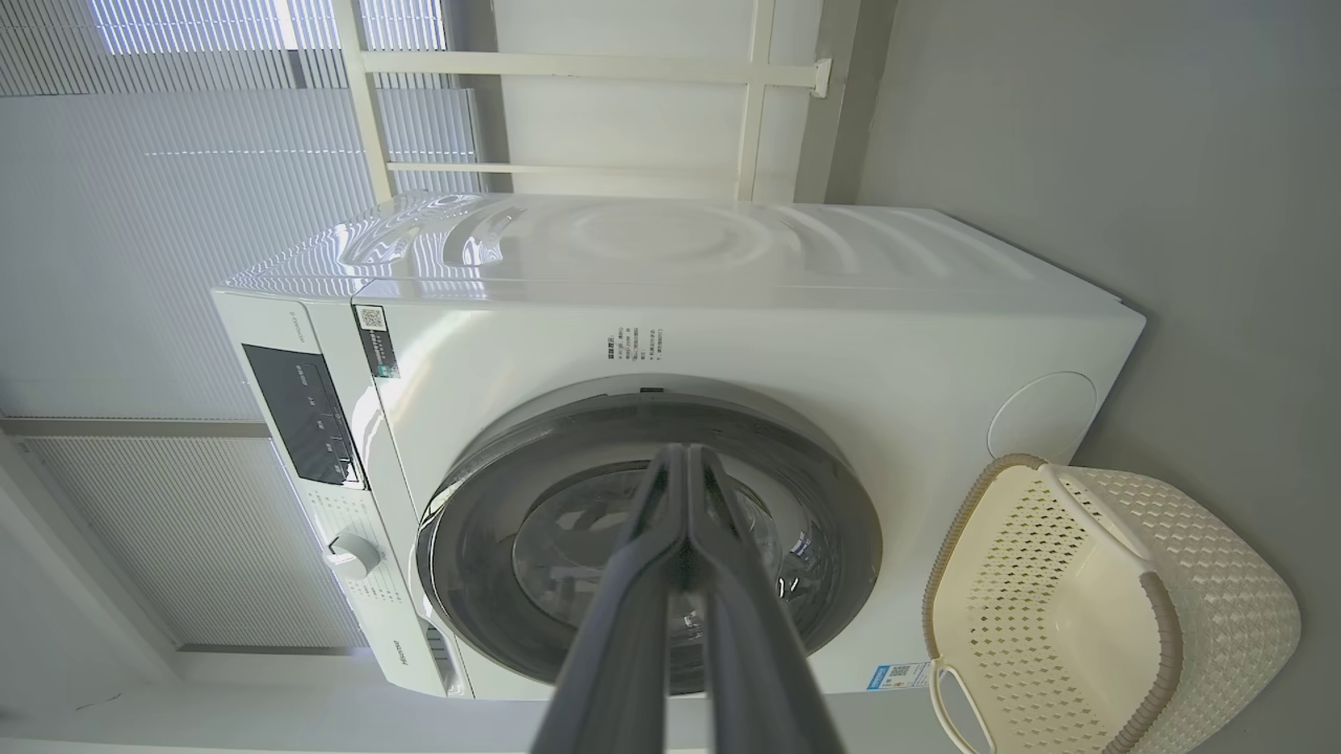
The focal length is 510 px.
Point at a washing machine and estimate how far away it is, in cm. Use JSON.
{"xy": [490, 341], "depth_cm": 40.8}
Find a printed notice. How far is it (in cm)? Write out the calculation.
Location: (635, 344)
Endpoints: (606, 344), (663, 344)
Size in pixels = 663 - 606 = 57 px
True size ≈ 4.7 cm
Distance = focal length * true size / size in pixels = 510 * 4.7 / 57 = 42.1 cm
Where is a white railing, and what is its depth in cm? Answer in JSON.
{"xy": [751, 71], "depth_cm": 101.2}
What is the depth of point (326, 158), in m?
1.118
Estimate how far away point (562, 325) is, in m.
0.405
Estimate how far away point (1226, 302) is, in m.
0.374
